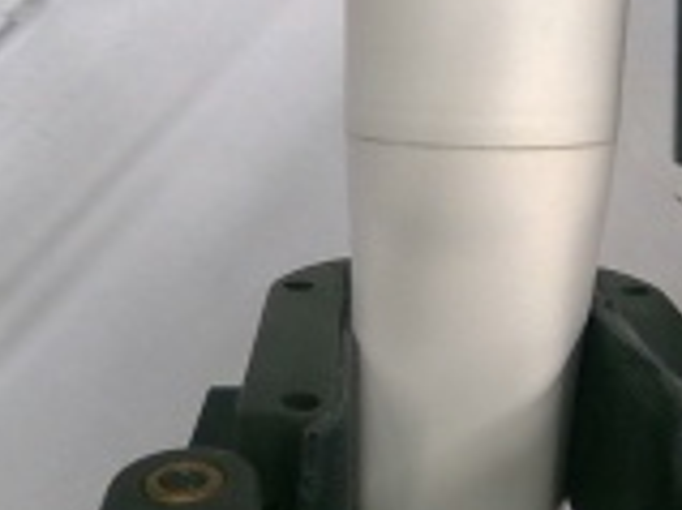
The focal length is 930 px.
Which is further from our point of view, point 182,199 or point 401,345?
point 182,199

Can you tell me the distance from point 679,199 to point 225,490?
6.93 inches

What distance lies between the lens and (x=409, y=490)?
93 mm

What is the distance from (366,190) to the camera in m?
0.092

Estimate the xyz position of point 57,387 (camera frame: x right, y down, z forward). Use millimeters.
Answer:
(-53, 25, 175)

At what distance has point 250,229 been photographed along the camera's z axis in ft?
0.640

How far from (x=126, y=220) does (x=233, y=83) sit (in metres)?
0.040

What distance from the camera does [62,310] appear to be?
181mm

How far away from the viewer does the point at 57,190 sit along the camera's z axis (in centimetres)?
19.0

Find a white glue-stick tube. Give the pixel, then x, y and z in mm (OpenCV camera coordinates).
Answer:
(482, 250), at (13, 0, 87)

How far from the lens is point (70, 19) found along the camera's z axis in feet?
0.672

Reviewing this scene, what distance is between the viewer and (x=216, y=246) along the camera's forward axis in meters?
0.192

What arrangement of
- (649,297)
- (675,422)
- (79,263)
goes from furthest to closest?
(79,263) → (649,297) → (675,422)

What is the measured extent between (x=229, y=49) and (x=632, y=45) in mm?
101

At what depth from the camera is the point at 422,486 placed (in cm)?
9.3

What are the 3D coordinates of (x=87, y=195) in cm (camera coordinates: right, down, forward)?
(-5.0, -1.2, 19.1)

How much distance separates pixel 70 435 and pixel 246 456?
103 mm

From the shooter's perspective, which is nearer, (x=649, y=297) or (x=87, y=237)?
(x=649, y=297)
